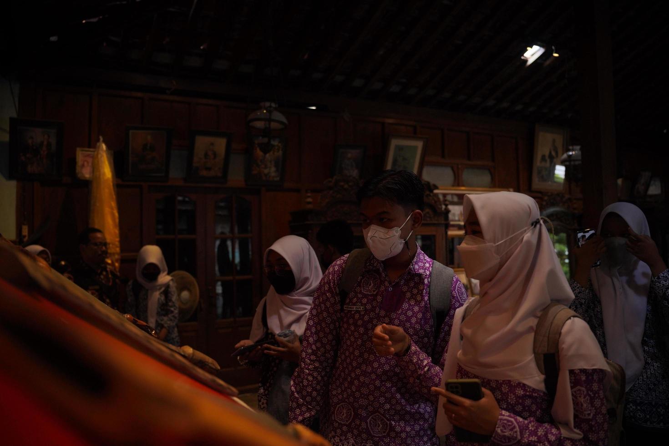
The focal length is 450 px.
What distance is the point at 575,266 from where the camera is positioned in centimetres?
271

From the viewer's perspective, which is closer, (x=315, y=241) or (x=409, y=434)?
(x=409, y=434)

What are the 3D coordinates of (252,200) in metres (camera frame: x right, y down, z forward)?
(-1.29, -0.36, 7.09)

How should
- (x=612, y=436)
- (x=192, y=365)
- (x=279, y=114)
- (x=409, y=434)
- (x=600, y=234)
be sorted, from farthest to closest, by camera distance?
(x=279, y=114), (x=600, y=234), (x=409, y=434), (x=612, y=436), (x=192, y=365)

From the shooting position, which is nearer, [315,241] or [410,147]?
[315,241]

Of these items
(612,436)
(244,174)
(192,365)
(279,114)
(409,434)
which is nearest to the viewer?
(192,365)

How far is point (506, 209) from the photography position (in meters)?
1.53

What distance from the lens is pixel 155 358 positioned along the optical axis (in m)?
0.42

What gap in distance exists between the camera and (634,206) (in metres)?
2.68

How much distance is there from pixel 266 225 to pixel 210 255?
973mm

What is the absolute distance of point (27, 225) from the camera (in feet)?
18.5

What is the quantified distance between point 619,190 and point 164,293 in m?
10.3

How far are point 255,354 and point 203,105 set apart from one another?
17.0 ft

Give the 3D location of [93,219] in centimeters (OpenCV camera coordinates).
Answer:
(-295, -5, 552)

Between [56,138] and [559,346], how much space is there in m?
6.26

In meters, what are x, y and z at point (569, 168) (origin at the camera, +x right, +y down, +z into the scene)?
(4.63, -1.07, 8.88)

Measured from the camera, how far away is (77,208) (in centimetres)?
590

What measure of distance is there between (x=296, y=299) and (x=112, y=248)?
363 cm

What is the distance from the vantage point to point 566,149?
9602 millimetres

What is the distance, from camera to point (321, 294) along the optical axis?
79.4 inches

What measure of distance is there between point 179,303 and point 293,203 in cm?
233

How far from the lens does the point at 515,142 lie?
941 centimetres

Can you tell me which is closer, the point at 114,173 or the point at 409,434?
the point at 409,434
